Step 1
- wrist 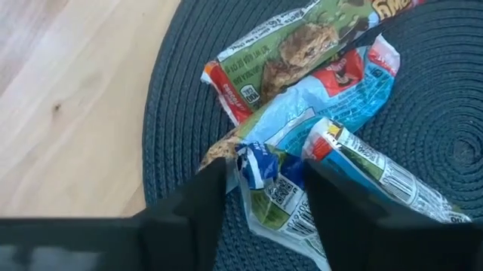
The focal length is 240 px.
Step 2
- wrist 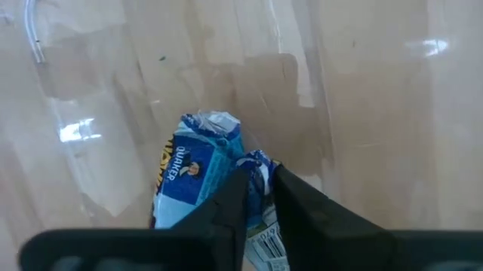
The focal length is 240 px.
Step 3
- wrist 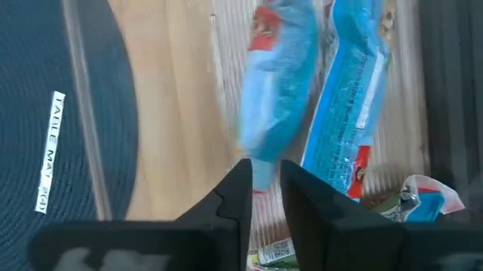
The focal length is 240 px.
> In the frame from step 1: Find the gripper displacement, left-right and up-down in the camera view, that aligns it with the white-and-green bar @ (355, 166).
43 millimeters to the right and 2 millimeters up
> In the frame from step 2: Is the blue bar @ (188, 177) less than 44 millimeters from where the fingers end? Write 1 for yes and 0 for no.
1
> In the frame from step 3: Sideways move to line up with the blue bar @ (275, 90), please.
8 millimeters to the right
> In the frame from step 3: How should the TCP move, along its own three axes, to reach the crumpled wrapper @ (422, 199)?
85 millimeters to the right, 21 millimeters down and 11 millimeters forward
